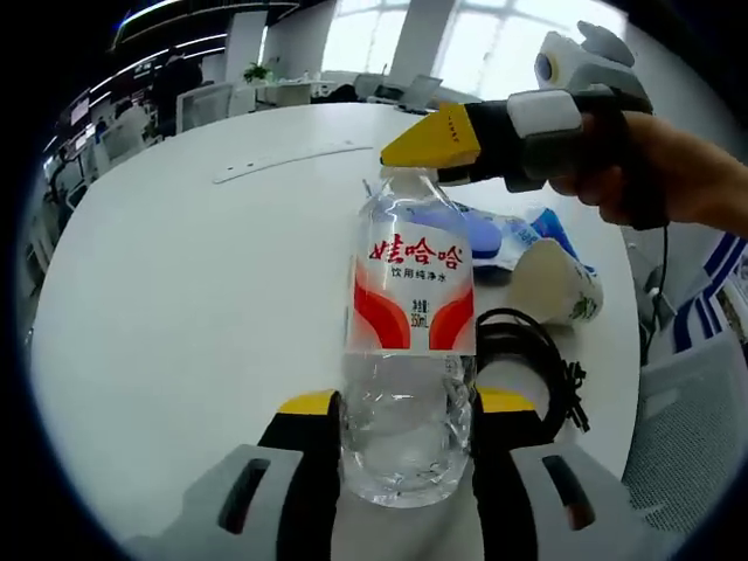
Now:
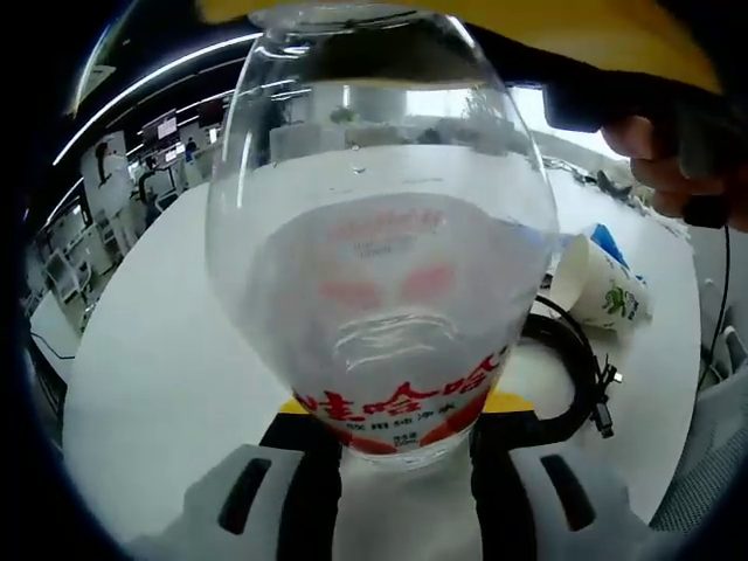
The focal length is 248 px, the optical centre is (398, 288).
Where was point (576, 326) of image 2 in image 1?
[541, 330]
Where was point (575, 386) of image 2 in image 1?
[549, 390]
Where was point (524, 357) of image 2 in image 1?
[500, 369]
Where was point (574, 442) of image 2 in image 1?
[553, 439]
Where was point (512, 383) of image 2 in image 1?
hidden
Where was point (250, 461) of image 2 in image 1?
on the gripper
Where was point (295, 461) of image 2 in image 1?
on the gripper
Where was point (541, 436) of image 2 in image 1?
on the gripper
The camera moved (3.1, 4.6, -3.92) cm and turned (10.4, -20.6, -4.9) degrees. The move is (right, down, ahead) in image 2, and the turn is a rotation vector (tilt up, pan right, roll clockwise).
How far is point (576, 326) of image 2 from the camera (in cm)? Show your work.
Same point in image 1: (541, 330)
Lens distortion: too large to triangulate
Depth ≈ 14.8 cm
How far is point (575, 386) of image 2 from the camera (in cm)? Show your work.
Same point in image 1: (549, 390)
Lens distortion: too large to triangulate
Depth ≈ 13.0 cm
